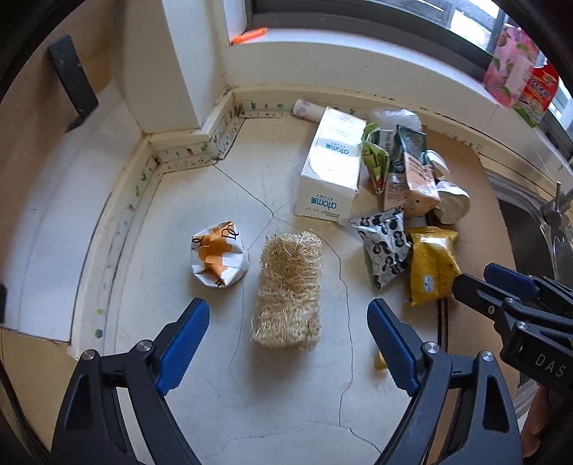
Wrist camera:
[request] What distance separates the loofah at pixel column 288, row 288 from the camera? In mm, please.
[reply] approx. 145 millimeters
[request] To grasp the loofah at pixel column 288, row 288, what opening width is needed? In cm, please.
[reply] approx. 4.3 centimeters
